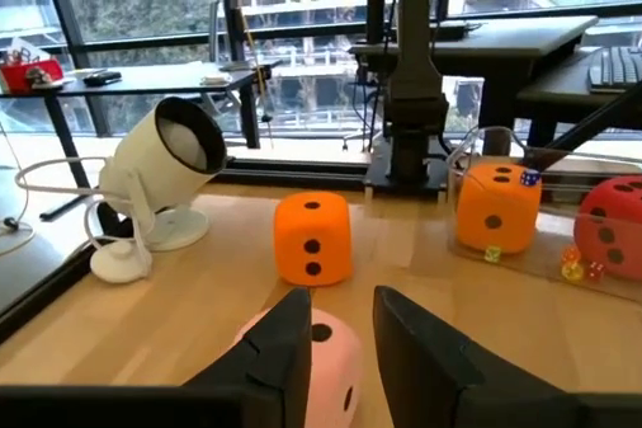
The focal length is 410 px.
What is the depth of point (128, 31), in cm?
339.8
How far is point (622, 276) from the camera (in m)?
0.41
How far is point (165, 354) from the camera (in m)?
0.39
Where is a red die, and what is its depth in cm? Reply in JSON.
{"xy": [638, 226], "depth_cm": 38.2}
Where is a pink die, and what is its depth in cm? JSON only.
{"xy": [327, 362], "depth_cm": 25.8}
